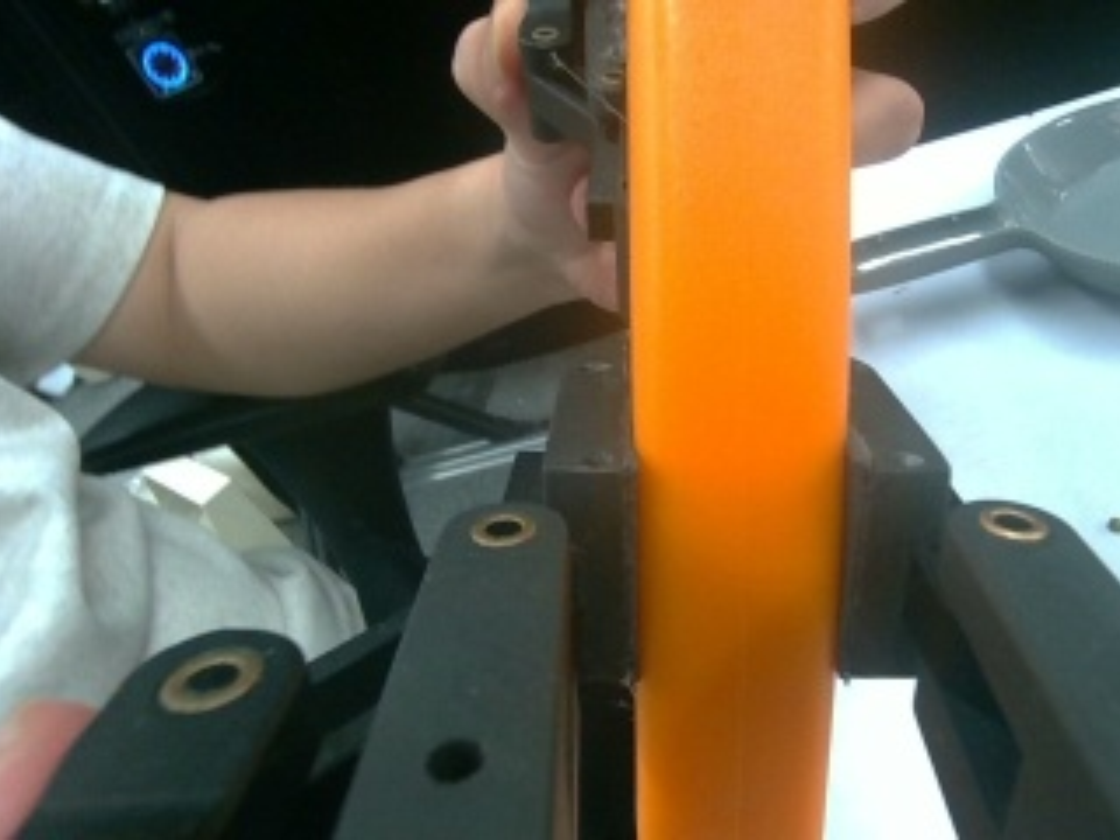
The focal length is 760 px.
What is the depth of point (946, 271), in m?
0.37
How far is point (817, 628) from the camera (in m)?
0.09
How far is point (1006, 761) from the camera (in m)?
0.06
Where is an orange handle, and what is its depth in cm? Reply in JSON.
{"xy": [740, 351], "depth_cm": 8.0}
